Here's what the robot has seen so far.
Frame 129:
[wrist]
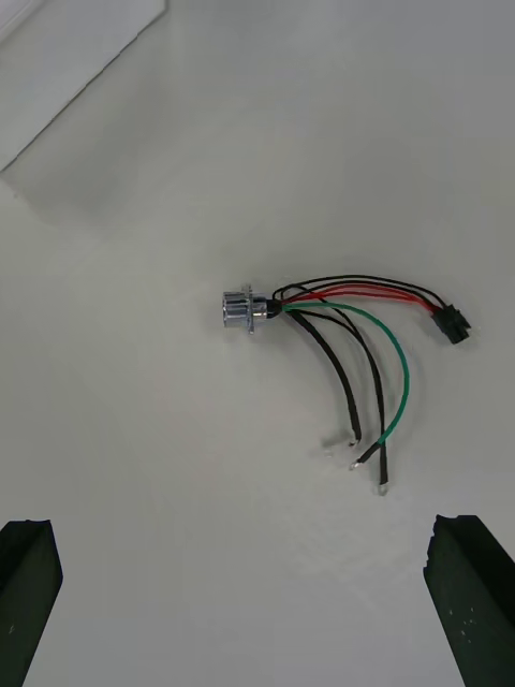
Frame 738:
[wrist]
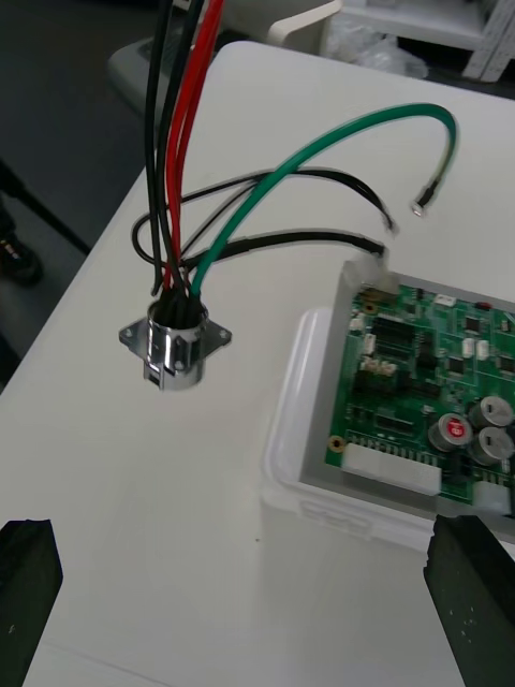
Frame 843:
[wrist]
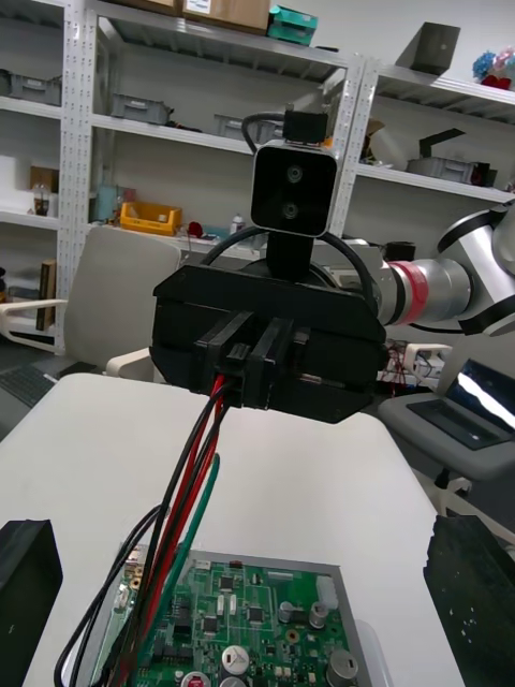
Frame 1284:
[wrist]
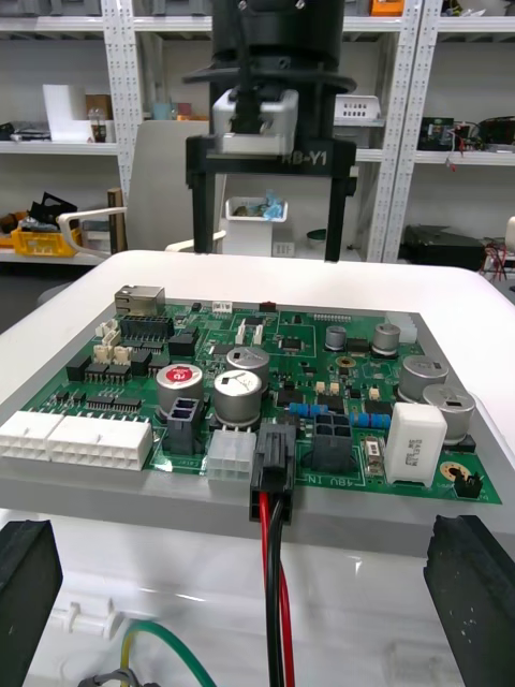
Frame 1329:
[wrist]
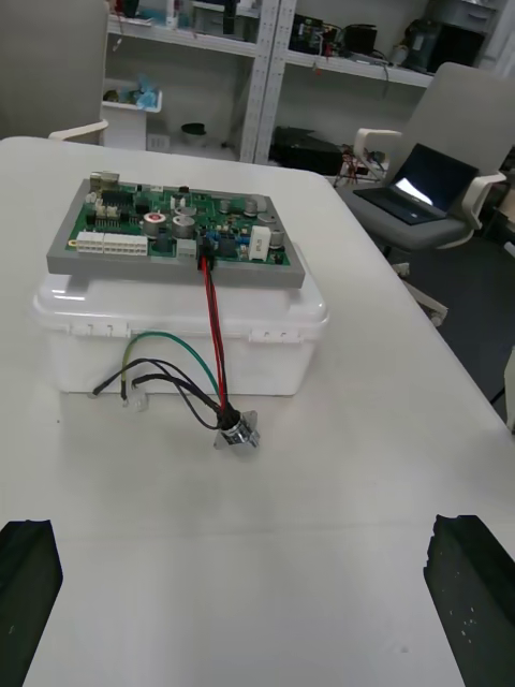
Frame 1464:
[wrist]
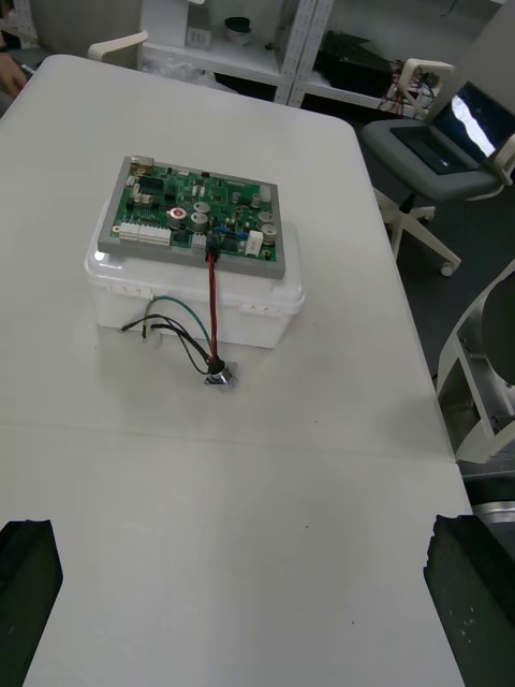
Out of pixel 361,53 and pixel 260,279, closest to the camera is pixel 260,279.
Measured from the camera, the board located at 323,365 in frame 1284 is 0.208 meters away.
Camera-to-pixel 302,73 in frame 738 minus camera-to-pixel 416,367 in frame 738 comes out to 0.447 meters.
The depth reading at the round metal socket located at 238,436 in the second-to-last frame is 0.350 meters.
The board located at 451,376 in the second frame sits 0.267 meters from the camera.
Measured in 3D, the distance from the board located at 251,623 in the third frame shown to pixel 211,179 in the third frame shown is 2.822 meters.
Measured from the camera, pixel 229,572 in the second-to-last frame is 0.296 meters away.
